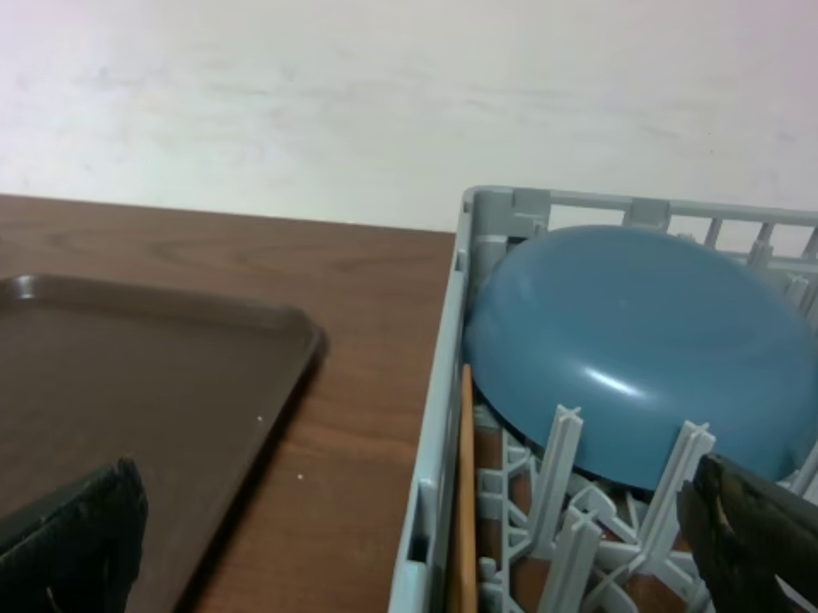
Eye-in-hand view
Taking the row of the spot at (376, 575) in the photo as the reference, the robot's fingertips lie above it.
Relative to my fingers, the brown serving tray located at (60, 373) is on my left.
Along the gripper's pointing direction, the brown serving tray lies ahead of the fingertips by 252 millimetres.
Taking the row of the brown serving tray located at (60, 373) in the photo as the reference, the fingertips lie below it.
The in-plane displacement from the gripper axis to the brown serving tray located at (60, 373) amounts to 241 millimetres left and 131 millimetres down.
